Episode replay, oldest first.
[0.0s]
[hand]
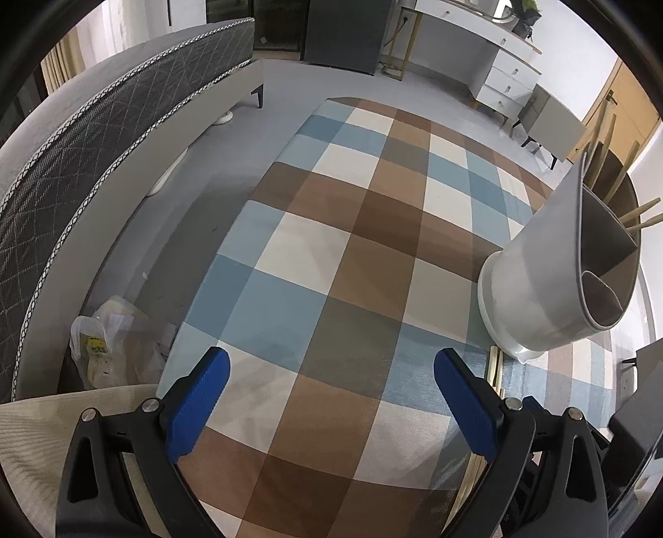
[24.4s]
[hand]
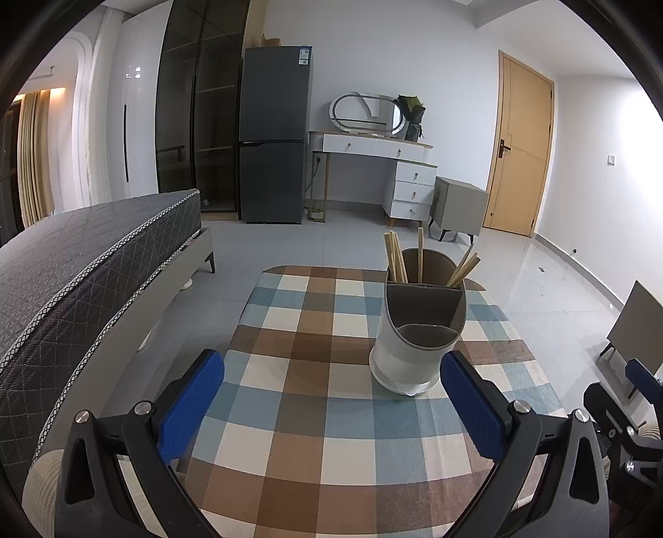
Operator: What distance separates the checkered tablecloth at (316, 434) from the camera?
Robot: Roughly 27.7 centimeters from the viewpoint.
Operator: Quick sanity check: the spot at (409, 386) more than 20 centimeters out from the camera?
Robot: yes
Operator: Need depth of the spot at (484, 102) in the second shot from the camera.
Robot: Looks like 174.7 centimeters.
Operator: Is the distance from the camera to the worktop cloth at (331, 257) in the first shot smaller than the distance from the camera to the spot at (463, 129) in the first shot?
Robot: yes
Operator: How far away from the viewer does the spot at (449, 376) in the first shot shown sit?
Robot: Roughly 9.5 centimeters from the viewpoint.
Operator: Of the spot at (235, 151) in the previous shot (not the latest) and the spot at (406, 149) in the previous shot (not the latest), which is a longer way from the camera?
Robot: The spot at (235, 151) in the previous shot (not the latest), by depth.
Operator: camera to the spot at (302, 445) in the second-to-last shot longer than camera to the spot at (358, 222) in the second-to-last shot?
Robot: no
